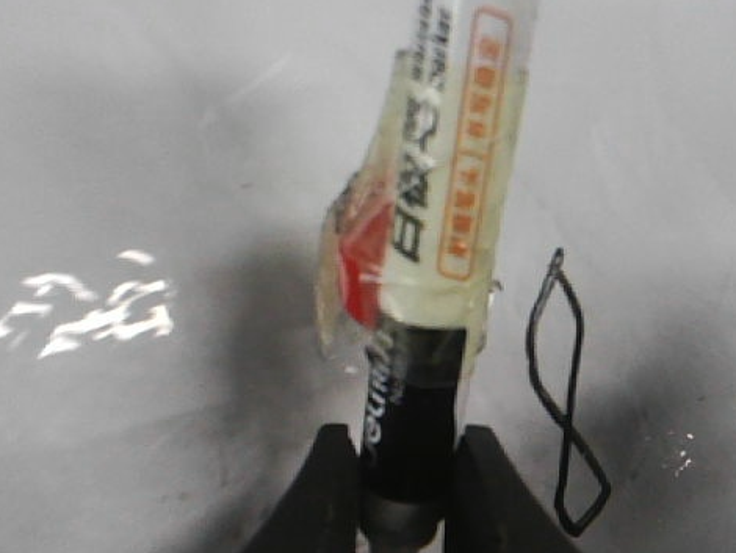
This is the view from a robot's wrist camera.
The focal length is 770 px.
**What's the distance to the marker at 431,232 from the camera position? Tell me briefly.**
Estimated at 95 millimetres.

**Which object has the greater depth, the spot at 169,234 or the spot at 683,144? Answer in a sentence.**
The more distant is the spot at 683,144.

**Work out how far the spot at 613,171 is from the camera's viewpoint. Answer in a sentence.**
It's 190 millimetres away.

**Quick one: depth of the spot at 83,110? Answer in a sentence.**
It's about 114 millimetres away.

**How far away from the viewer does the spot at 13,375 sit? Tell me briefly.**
Depth: 110 millimetres.

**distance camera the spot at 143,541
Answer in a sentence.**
The spot at 143,541 sits about 120 millimetres away.

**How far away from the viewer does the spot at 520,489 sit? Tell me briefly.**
Close to 93 millimetres.

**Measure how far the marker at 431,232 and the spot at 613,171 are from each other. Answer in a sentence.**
They're about 111 millimetres apart.

